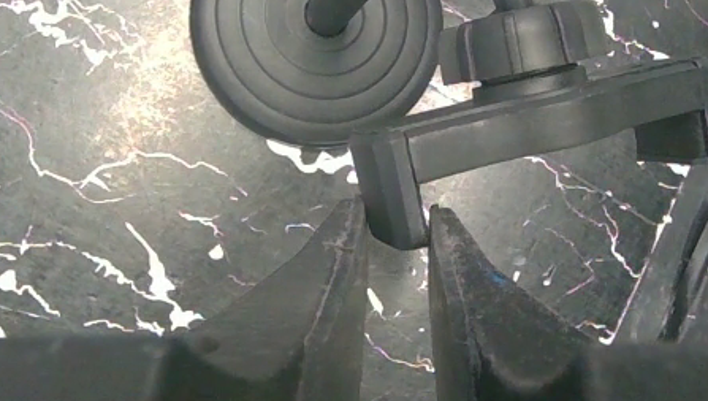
**What is the distance between the camera and the spot at (640, 38)?**
About 343mm

**How far off is the spot at (414, 208) from whoever took this picture?**
About 130mm

**Depth estimate for the spot at (189, 267), please.**
About 306mm

**Calculate the distance from the spot at (640, 38) to the spot at (414, 208).**
About 268mm

**Is the spot at (449, 236) nearer than 50mm to the camera or not? Reply YES or NO.**
NO

**Of the two, the spot at (393, 186) and the spot at (616, 339), which is closest to the camera?**
The spot at (393, 186)

**Can you measure the spot at (616, 339) to the spot at (393, 186)?**
About 266mm

